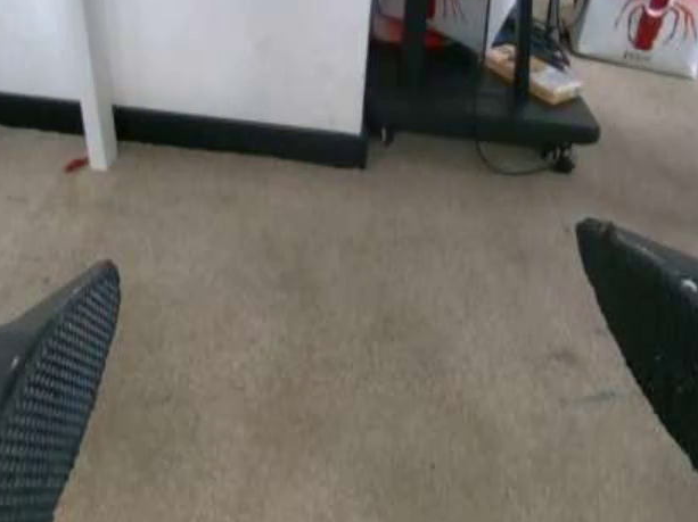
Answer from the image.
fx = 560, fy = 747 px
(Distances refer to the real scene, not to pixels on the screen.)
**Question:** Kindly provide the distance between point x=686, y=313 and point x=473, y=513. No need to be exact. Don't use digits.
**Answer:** nineteen inches

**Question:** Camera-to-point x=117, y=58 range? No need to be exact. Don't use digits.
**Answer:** thirty-four inches

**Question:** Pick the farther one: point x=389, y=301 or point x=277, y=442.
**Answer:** point x=389, y=301

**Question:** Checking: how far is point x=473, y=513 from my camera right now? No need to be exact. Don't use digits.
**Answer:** twenty-two inches

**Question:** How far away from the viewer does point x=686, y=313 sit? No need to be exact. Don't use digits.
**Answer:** four inches

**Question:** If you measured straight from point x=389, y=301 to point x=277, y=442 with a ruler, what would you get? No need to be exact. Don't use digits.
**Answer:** nine inches

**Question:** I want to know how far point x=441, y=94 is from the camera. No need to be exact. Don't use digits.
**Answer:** forty inches

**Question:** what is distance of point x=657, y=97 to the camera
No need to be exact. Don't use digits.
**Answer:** fifty-two inches

